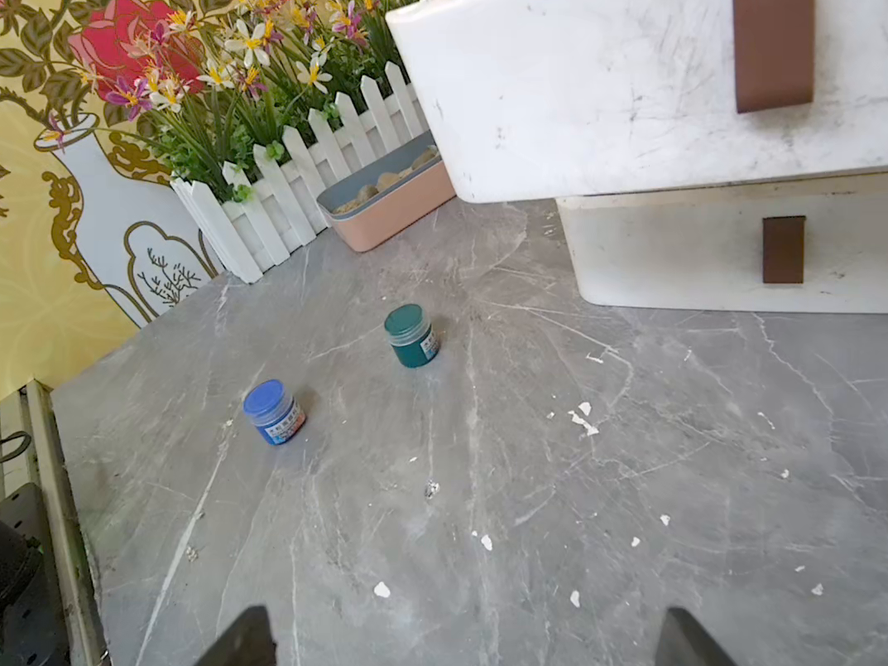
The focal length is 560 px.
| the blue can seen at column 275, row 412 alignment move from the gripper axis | Left 125 mm and down 138 mm. |
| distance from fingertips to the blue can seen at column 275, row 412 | 314 mm. |
